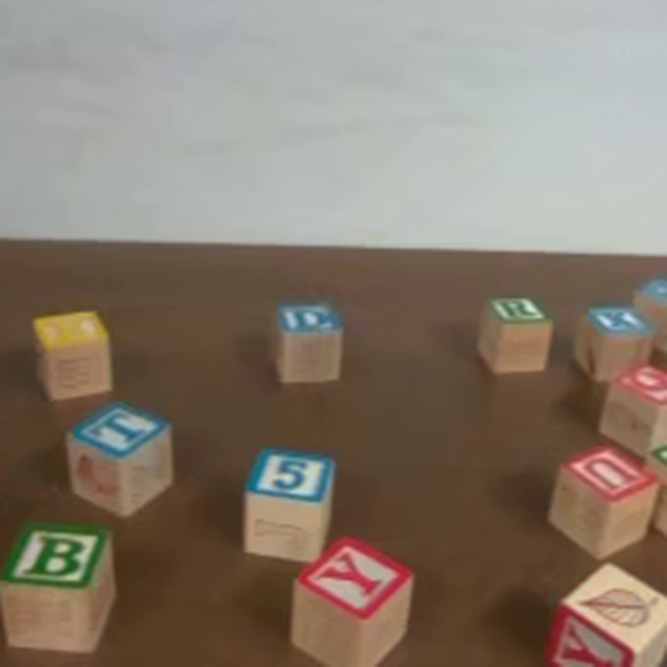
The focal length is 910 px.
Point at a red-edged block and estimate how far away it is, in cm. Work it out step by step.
Position in the image: (355, 587)
Opposite edges: (318, 660), (382, 554)
Size in the image = sqrt((382 - 318)^2 + (660 - 554)^2) = 124 px
Actual size: about 4.2 cm
Depth = focal length * actual size / size in the image = 910 * 4.2 / 124 = 30.8 cm
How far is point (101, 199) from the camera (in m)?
0.595
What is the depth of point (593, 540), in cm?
37.0
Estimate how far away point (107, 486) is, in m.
0.365
